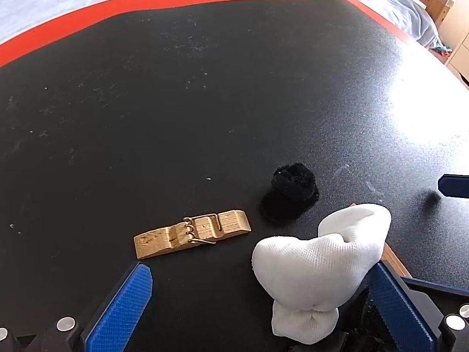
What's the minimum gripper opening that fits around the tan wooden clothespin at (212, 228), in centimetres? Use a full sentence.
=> The physical width of the tan wooden clothespin at (212, 228) comes out to 1.5 cm.
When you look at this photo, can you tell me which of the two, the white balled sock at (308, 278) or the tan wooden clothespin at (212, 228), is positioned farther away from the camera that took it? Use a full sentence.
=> Of the white balled sock at (308, 278) and the tan wooden clothespin at (212, 228), the more remote from the camera is the tan wooden clothespin.
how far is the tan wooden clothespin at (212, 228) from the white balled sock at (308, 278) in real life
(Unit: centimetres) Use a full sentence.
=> The distance of the white balled sock at (308, 278) from the tan wooden clothespin at (212, 228) is about 5.7 cm.
